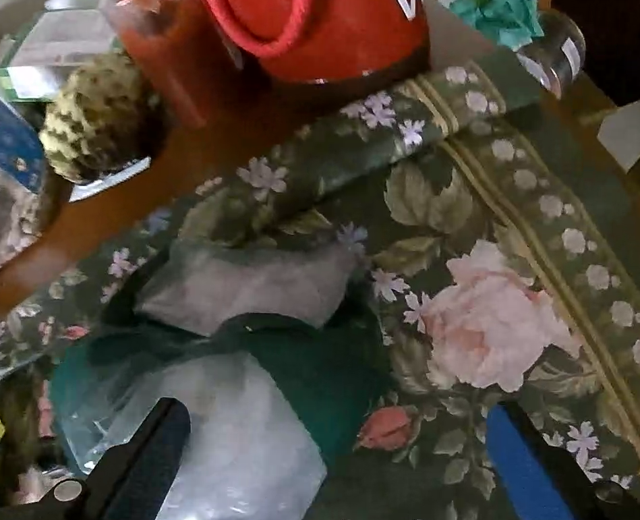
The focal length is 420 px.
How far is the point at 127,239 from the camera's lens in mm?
204

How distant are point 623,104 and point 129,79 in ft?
4.514

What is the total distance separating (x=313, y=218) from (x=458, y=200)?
65mm

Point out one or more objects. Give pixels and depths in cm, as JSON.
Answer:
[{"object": "bag", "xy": [237, 456], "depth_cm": 9.0}]

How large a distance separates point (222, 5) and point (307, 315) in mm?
157

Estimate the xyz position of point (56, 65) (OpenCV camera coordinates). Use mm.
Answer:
(-201, -153, 247)

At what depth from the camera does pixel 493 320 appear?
146 millimetres

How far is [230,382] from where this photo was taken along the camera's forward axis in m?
0.103

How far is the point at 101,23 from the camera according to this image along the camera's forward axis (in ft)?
0.890

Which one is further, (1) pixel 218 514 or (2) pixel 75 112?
(2) pixel 75 112

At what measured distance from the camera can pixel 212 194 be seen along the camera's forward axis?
196 millimetres

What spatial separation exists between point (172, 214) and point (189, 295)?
65mm

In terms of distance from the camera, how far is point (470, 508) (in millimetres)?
120

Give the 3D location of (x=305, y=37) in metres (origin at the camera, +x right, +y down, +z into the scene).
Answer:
(-0.007, -0.100, 0.168)

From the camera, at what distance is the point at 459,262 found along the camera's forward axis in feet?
0.523

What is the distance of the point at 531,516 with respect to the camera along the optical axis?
0.069 metres

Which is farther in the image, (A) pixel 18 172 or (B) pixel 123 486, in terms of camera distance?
(A) pixel 18 172

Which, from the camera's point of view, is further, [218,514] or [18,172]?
[18,172]
